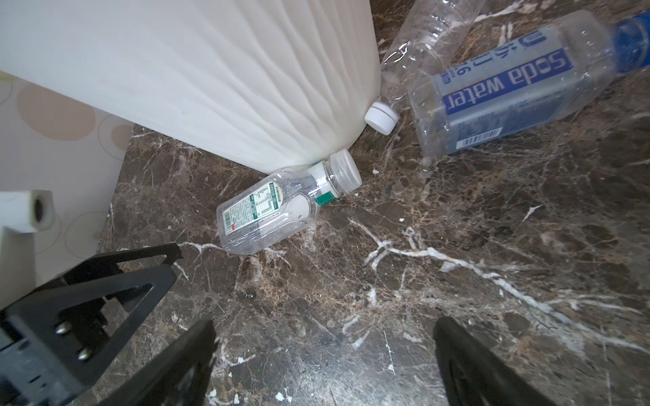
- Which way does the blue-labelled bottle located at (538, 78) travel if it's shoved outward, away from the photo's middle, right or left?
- right
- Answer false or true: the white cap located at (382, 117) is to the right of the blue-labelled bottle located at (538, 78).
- false
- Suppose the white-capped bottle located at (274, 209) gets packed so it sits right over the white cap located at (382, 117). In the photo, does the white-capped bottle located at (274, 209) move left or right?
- right
